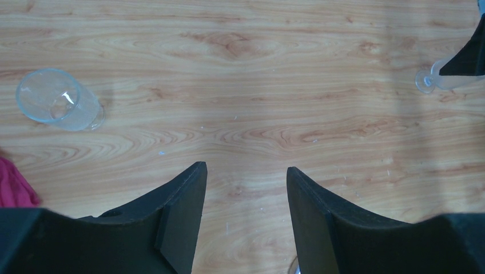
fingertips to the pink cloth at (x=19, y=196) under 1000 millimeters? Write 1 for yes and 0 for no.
1

